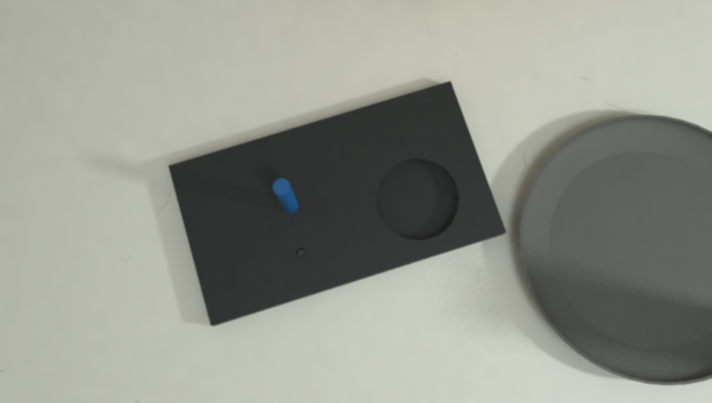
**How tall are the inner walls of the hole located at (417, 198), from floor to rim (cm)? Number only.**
0.7

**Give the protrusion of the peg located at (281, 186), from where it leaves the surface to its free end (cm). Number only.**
4.2

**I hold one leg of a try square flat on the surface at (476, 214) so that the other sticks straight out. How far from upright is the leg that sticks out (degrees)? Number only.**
0

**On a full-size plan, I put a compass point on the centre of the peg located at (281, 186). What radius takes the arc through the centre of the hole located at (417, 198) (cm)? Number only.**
6.6

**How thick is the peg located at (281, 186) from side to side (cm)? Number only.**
0.8

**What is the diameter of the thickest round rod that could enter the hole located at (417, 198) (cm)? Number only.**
4.4

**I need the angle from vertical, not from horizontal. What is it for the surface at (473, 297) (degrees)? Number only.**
90

